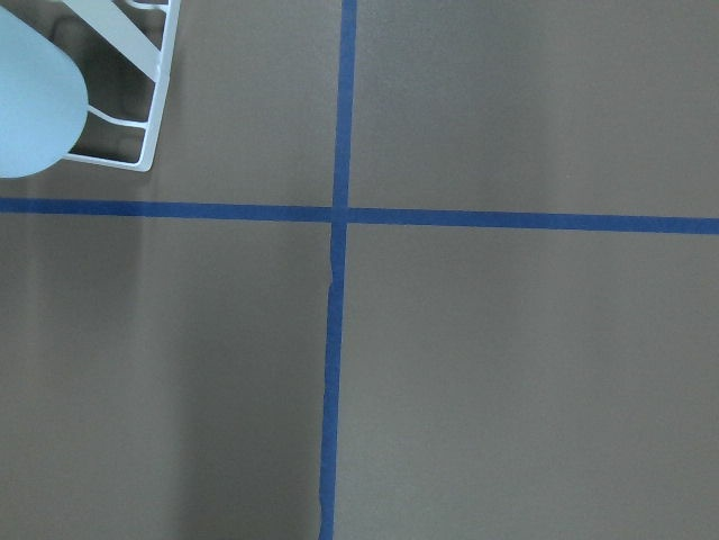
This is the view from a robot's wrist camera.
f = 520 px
- From where this photo was taken, how far away is the spot at (325, 181)? Use meters. Return JSON.
- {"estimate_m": 0.334}
- From where this photo was taken, how far away is the spot at (612, 219)? Use meters. Return JSON.
- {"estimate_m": 0.323}
- From where this photo was taken, how far away is the spot at (23, 146)? Use meters. Return JSON.
- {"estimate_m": 0.233}
- From where this photo was taken, how far away is the spot at (1, 246)? Use meters. Return JSON.
- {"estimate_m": 0.344}
- From where this photo was taken, how far away is the spot at (466, 286)? Use meters. Return JSON.
- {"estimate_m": 0.327}
